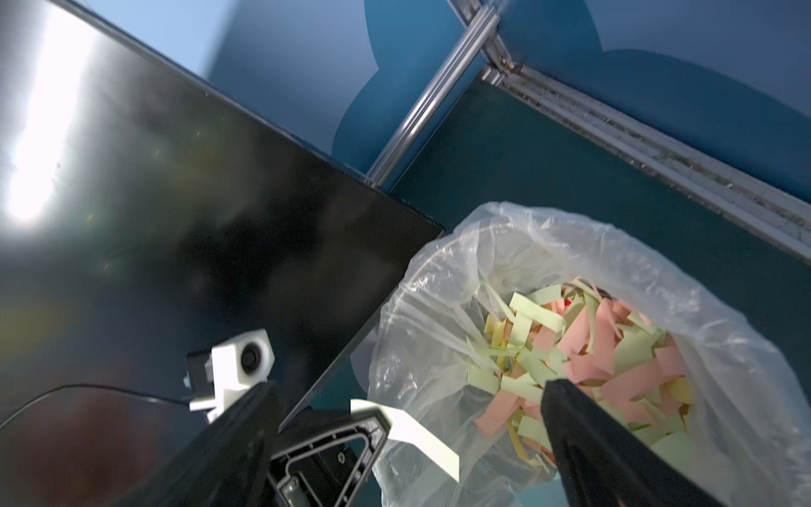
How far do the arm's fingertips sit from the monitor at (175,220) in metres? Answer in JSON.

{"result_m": 0.226}

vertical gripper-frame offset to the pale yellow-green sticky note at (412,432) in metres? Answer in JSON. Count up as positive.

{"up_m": -0.099}

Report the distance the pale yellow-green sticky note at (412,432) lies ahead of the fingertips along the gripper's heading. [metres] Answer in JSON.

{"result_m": 0.051}

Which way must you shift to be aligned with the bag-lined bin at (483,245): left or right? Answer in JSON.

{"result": "right"}

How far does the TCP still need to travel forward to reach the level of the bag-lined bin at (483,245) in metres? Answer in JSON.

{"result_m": 0.135}

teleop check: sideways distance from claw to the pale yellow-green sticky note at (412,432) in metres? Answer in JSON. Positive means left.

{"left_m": -0.004}

